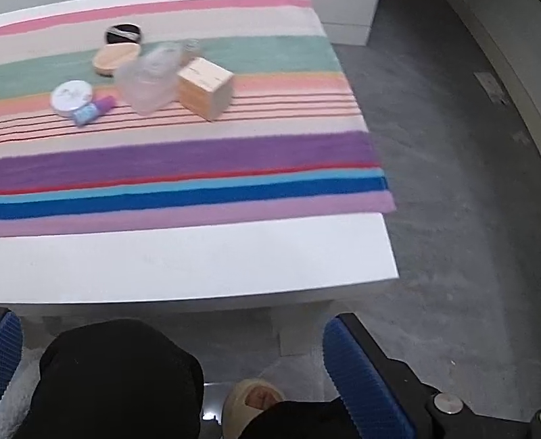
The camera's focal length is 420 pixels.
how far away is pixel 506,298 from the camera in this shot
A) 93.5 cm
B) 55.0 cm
A)
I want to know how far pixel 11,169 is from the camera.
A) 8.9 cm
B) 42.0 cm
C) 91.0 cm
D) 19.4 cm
B)
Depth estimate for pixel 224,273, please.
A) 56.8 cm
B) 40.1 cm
B)
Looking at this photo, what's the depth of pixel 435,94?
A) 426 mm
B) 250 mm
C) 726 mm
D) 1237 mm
D)
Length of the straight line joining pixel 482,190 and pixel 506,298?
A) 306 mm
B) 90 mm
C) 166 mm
A)
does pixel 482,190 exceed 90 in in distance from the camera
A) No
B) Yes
A)
